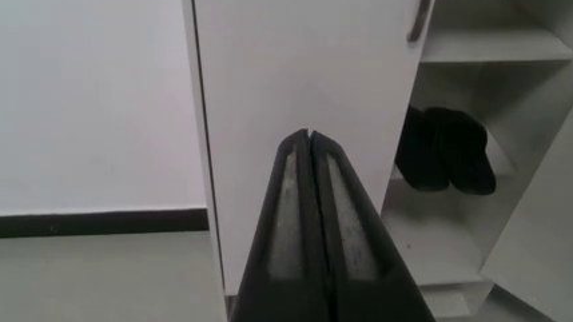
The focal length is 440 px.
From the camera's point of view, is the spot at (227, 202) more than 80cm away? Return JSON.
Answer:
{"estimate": false}
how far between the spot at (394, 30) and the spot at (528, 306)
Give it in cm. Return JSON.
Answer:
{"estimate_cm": 73.7}
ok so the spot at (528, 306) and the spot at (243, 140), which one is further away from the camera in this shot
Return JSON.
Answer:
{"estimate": "spot at (528, 306)"}
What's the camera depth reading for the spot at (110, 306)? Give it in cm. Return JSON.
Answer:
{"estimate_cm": 85.2}
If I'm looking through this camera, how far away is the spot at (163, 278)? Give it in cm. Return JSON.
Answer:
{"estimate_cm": 90.0}
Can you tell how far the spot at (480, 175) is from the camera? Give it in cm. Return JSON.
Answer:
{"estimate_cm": 66.1}
